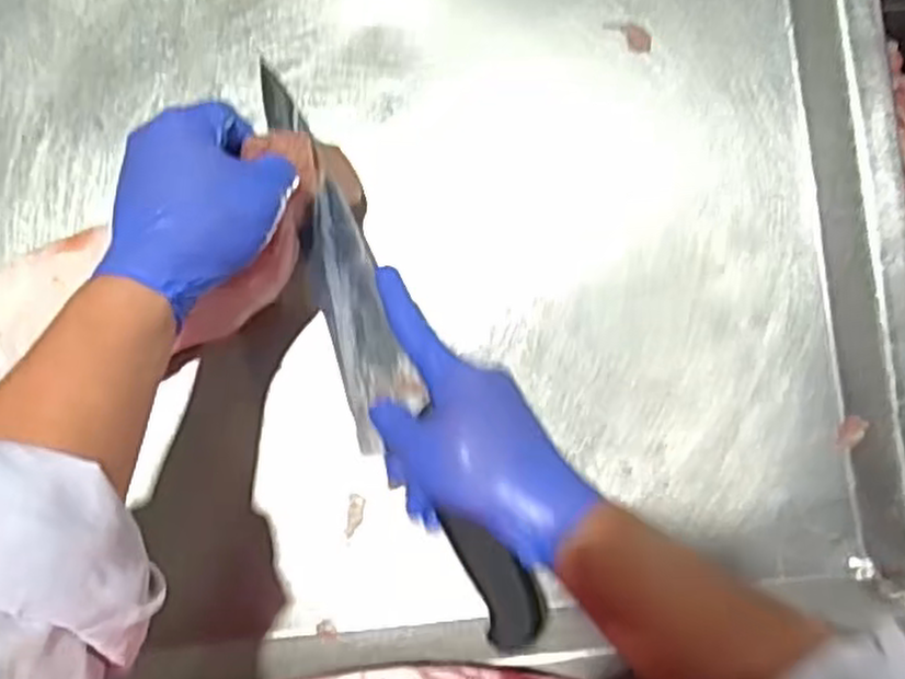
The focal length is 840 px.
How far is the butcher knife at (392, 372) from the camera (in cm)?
47.2
